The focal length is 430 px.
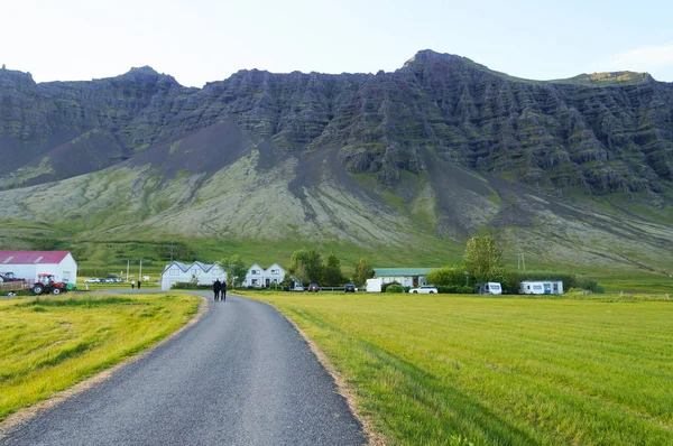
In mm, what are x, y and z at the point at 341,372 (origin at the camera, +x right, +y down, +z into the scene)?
(140, 4143, 11844)

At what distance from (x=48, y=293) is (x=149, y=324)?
4284cm

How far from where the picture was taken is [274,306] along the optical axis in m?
39.5

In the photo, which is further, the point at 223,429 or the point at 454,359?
the point at 454,359

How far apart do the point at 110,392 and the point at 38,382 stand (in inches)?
117

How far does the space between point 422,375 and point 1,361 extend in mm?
15758

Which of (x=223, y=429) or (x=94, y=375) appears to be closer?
(x=223, y=429)

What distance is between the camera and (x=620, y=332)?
848 inches

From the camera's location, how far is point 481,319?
93.3 ft

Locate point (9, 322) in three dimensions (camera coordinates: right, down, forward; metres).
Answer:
(-20.80, 6.32, 27.23)

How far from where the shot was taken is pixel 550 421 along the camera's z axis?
8195mm

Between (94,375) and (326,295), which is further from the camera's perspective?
(326,295)

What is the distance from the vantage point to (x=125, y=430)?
7.32 metres

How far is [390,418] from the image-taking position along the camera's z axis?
772cm

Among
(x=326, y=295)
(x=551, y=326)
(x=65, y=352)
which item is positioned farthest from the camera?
(x=326, y=295)

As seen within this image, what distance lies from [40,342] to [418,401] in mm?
19818

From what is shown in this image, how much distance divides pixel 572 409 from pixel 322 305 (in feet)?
115

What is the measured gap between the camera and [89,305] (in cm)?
4084

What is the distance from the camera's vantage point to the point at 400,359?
14289mm

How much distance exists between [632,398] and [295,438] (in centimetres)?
784

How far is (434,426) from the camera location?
7.31 m

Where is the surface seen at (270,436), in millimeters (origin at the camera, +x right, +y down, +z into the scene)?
(-1075, 3502, 7016)

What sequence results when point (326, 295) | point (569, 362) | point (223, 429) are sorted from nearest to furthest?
point (223, 429) < point (569, 362) < point (326, 295)
